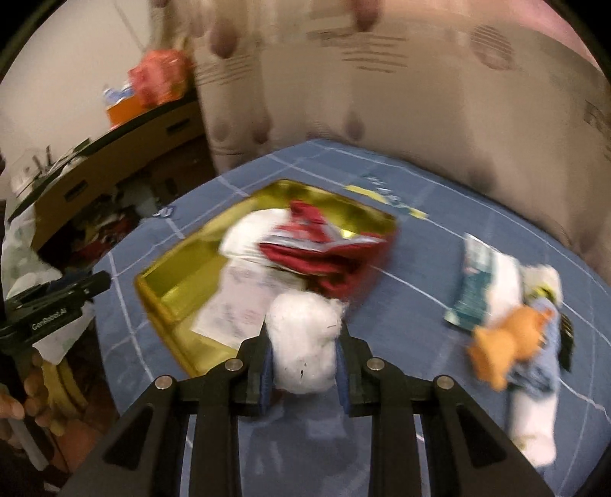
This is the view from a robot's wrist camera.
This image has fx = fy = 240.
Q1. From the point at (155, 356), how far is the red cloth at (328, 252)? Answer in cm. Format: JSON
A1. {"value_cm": 19.7}

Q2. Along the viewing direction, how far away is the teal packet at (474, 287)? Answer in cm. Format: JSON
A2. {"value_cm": 18.8}

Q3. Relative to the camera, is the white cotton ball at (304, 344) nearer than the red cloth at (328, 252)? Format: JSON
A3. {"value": true}

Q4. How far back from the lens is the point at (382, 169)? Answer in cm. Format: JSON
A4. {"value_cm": 41.0}

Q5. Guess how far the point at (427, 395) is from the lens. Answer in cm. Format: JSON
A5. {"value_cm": 6.3}

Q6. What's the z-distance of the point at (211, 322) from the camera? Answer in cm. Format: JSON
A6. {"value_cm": 19.5}

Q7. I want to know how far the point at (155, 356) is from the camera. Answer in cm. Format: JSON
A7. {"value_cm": 18.6}

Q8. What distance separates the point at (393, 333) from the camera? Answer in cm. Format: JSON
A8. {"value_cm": 19.2}

